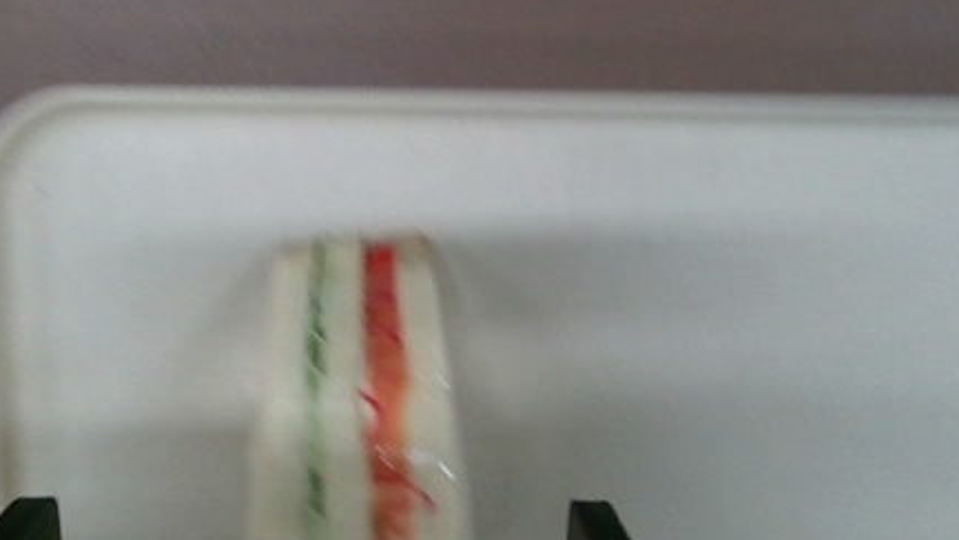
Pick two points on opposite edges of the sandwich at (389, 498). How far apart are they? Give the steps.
True span ≈ 5.4 cm
Opposite edges: (249, 496), (466, 500)
Span in the image = √((466 − 249)² + (500 − 496)²) = 217 px
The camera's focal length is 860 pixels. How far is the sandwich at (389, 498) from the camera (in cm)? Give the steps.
Distance = focal length × true span ÷ span in the image = 860 × 5.4 ÷ 217 = 21.4 cm
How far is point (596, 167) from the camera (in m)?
0.276
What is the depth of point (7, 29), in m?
0.260
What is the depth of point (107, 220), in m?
0.267
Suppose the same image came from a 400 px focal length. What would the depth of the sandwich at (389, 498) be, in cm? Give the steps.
Distance = focal length × true span ÷ span in the image = 400 × 5.4 ÷ 217 = 10.0 cm
